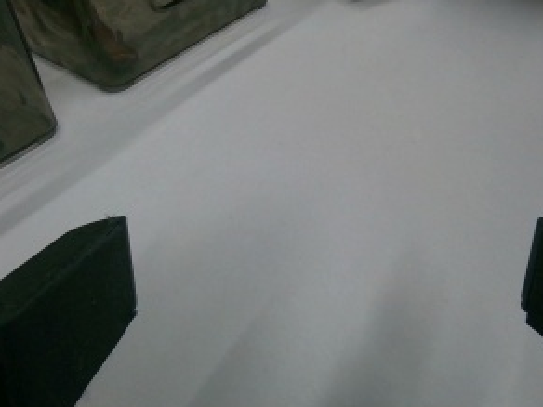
the spot at x=367, y=328 depth from viewpoint = 14.3 cm.
range the spot at x=136, y=97 to the spot at x=387, y=251 = 15.1 cm.
3D distance between the spot at x=395, y=39 and the spot at x=237, y=116 = 14.2 cm.
the spot at x=136, y=97 camera depth = 21.8 cm.
real distance the spot at x=39, y=376 to the spot at x=147, y=238 = 10.0 cm.
closer one (the spot at x=39, y=376, the spot at x=387, y=251) = The spot at x=39, y=376.
the spot at x=395, y=39 camera depth = 28.0 cm.
depth to the spot at x=147, y=238 = 16.2 cm.
